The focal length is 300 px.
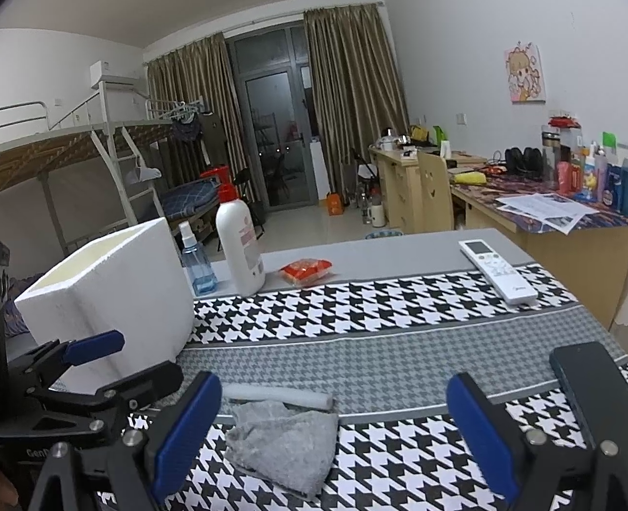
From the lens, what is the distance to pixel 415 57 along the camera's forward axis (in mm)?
2479

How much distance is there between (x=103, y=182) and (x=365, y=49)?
11.186 ft

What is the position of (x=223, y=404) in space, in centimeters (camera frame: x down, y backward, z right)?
(14.3, -25.7, -9.2)

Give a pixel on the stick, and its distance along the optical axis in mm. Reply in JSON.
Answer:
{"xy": [279, 395], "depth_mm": 243}

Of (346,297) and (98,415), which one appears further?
(346,297)

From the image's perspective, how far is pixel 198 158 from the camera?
3.702m

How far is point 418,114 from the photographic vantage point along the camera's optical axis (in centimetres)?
289.9

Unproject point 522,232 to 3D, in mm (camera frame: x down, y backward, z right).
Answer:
(-66, -545, 459)

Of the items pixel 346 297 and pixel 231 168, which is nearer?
pixel 346 297

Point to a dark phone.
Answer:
(602, 398)

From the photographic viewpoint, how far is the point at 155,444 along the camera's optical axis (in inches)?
2.47

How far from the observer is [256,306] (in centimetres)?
42.0

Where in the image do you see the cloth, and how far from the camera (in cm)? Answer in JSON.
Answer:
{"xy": [284, 440], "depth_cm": 19.8}

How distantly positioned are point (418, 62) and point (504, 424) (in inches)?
129.42

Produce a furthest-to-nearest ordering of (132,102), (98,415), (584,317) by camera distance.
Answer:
(132,102)
(584,317)
(98,415)

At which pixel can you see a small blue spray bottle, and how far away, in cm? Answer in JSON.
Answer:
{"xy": [194, 262], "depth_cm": 47.2}

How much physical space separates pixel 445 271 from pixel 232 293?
0.338 m

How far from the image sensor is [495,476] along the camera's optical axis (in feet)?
0.181

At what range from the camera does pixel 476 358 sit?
24.8 cm

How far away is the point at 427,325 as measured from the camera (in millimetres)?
311

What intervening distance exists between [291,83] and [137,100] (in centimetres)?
210.6
